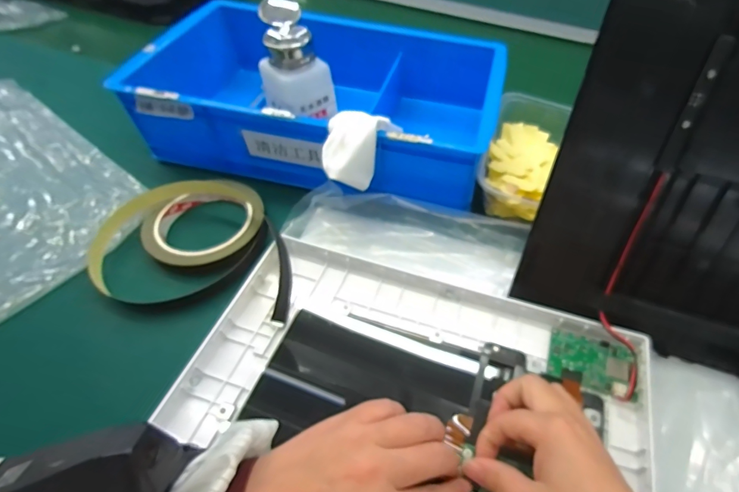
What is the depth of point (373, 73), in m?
0.395
